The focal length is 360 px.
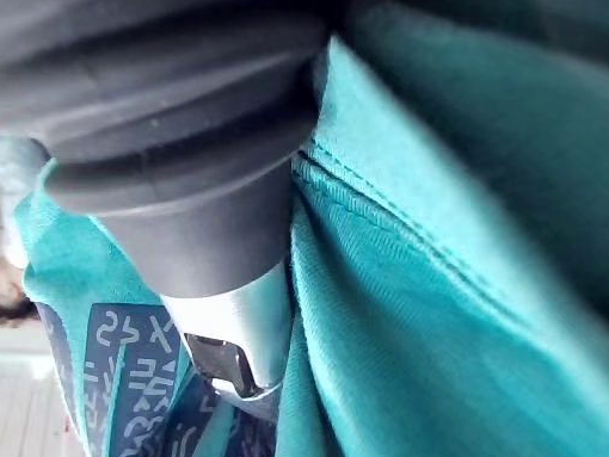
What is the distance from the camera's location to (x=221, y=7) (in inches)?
1.78

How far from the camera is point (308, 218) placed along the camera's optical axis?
0.071 m

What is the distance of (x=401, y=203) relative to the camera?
63 mm

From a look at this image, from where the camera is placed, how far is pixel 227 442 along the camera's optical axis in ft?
0.325

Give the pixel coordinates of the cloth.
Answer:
(473, 315)

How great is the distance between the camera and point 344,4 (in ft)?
0.213

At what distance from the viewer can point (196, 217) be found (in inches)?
2.40

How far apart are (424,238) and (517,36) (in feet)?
0.124

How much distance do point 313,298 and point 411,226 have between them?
0.073 feet

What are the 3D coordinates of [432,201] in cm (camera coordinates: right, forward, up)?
(2.2, 6.0, 0.5)

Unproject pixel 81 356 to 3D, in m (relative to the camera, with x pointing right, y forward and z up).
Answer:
(-0.059, 0.097, -0.034)

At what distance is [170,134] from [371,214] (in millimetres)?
37

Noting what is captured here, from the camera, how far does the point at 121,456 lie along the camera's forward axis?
10.0 centimetres

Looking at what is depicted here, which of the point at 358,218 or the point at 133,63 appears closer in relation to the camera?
the point at 133,63

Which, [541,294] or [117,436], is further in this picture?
[117,436]

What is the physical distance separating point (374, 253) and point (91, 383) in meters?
0.085

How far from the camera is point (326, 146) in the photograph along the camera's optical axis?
67 millimetres

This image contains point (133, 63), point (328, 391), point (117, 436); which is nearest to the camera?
point (133, 63)
